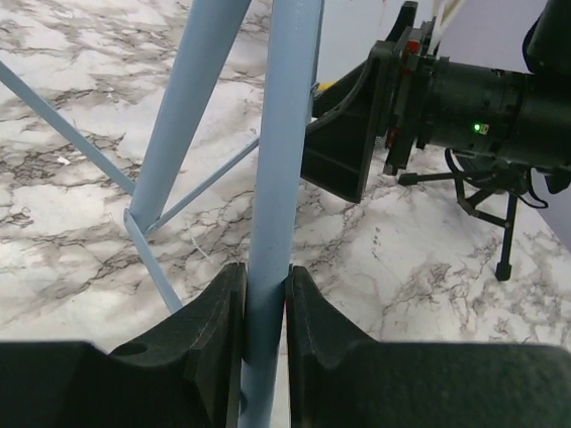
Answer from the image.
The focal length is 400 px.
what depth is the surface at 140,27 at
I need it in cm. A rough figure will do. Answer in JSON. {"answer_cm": 42}
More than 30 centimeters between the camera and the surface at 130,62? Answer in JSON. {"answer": true}
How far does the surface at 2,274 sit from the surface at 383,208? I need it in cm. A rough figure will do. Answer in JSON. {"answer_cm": 35}
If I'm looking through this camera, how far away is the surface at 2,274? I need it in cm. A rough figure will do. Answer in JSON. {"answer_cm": 23}
